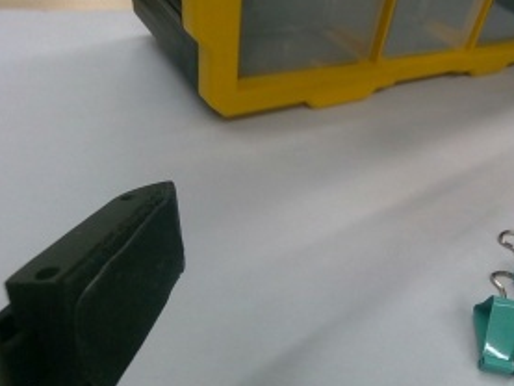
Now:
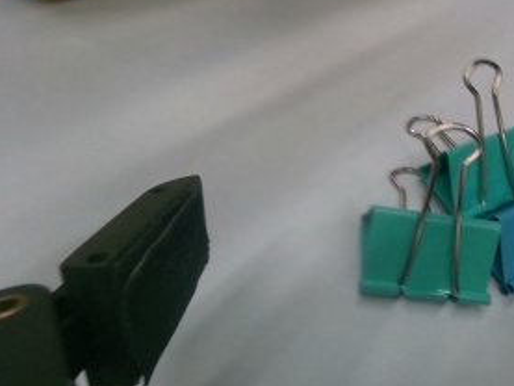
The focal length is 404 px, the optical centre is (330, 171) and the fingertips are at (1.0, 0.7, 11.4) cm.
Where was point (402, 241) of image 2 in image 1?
out of view
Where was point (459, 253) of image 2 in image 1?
out of view
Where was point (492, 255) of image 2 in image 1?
out of view
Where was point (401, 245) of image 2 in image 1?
out of view
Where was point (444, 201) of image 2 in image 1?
out of view
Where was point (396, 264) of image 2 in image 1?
[510, 347]
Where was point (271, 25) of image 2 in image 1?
[382, 148]
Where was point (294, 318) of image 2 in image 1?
[422, 385]
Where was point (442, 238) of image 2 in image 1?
out of view
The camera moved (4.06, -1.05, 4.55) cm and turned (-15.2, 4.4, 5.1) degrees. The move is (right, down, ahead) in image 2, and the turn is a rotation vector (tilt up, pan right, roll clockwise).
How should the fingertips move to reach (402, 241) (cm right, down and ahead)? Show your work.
In image 1: out of view, so can't triangulate
Depth: about 13.0 cm
Right of the camera = (x - centre x) * depth / focal length = (402 - 330) * 13.0 / 404 = 2.3 cm
Down from the camera = (y - centre y) * depth / focal length = (241 - 171) * 13.0 / 404 = 2.3 cm
From the fingertips = (right, down, depth) - fingertips = (2.3, 2.3, 13.0) - (1.0, 0.7, 11.4) = (1.3, 1.6, 1.6) cm
Between the fingers? no
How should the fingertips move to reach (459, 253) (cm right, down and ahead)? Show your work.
In image 1: out of view, so can't triangulate
Depth: about 13.1 cm
Right of the camera = (x - centre x) * depth / focal length = (459 - 330) * 13.1 / 404 = 4.2 cm
Down from the camera = (y - centre y) * depth / focal length = (253 - 171) * 13.1 / 404 = 2.7 cm
From the fingertips = (right, down, depth) - fingertips = (4.2, 2.7, 13.1) - (1.0, 0.7, 11.4) = (3.2, 2.0, 1.7) cm
Between the fingers? no
